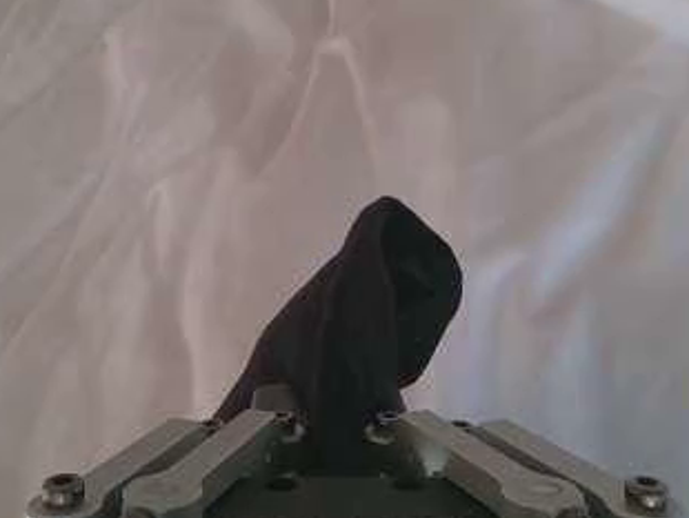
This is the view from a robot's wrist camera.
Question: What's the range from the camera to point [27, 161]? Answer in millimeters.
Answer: Roughly 683 mm.

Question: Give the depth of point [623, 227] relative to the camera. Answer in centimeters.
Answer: Approximately 35.2 cm.

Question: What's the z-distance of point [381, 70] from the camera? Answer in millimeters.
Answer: Roughly 485 mm from the viewpoint.

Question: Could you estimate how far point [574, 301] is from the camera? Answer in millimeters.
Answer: That's 342 mm.

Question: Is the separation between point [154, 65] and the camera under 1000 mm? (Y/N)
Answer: Y.

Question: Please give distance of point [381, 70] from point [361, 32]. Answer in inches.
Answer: Looks like 2.0 in.

